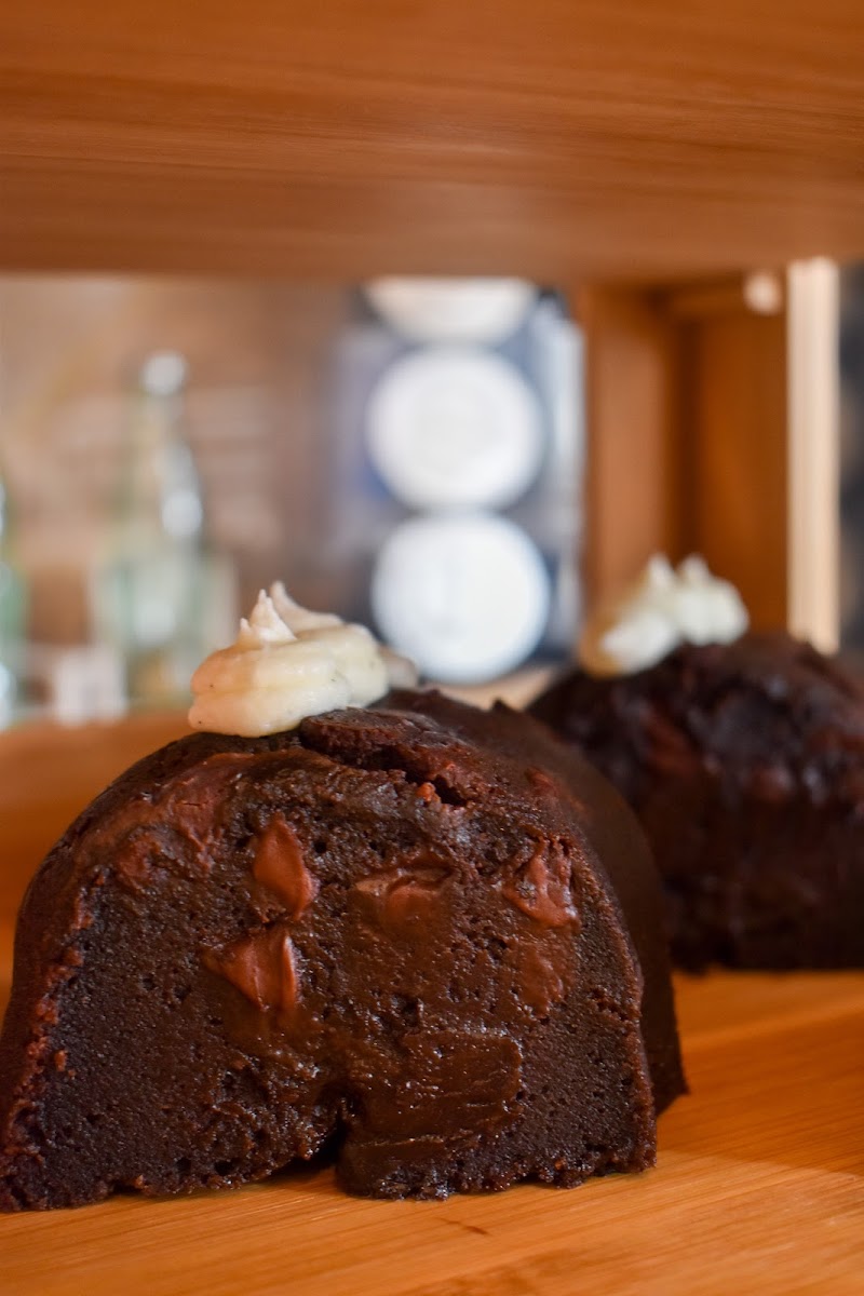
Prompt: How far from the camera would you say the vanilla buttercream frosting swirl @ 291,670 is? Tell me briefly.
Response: 313 mm, roughly.

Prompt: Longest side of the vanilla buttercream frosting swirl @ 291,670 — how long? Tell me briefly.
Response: 29 mm, roughly.

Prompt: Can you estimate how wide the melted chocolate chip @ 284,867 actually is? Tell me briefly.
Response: Just about 7 mm.

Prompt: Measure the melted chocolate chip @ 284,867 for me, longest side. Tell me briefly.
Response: close to 13 mm

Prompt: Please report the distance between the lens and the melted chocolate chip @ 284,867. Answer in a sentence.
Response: It's roughly 303 mm from the lens.

